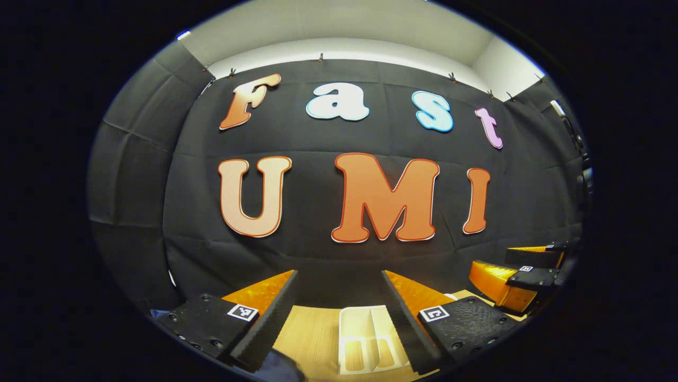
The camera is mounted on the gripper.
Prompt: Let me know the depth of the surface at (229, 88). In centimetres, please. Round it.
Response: 61

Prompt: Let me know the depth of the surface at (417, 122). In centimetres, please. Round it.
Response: 59

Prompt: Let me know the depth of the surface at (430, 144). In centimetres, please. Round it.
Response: 58

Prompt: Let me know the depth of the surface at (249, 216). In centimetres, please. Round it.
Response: 57

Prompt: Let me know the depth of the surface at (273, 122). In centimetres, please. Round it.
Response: 60

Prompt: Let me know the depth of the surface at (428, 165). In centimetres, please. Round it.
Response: 57

